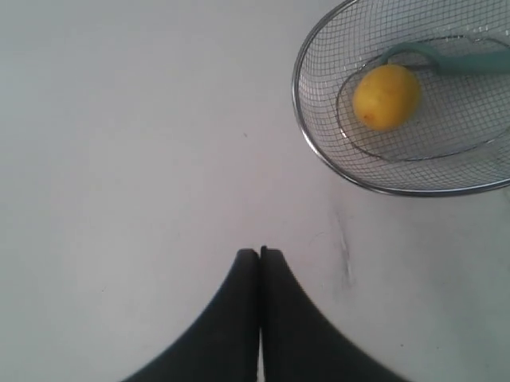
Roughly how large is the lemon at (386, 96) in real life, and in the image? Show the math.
Real span ≈ 6.4 cm
Edges: (362, 122), (411, 72)
Span in pixels = √((411 - 362)² + (122 - 72)²) = 70 px
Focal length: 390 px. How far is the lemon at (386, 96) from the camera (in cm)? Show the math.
Distance from the camera = focal length · real span / span in pixels = 390 · 6.4 / 70 = 35.7 cm
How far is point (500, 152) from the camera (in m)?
0.40
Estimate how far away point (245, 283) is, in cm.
9.3
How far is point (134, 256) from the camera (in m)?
0.39
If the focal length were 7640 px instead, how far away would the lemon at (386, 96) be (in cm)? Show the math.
Distance from the camera = focal length · real span / span in pixels = 7640 · 6.4 / 70 = 698.5 cm
